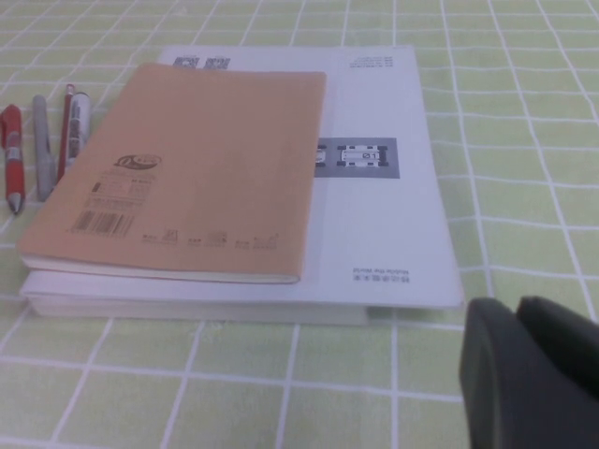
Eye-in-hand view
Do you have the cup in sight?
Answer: no
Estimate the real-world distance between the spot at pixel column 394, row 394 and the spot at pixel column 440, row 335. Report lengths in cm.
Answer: As the crow flies, the spot at pixel column 394, row 394 to the spot at pixel column 440, row 335 is 4.1 centimeters.
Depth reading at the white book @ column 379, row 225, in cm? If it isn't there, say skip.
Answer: The white book @ column 379, row 225 has a depth from the camera of 30.9 centimeters.
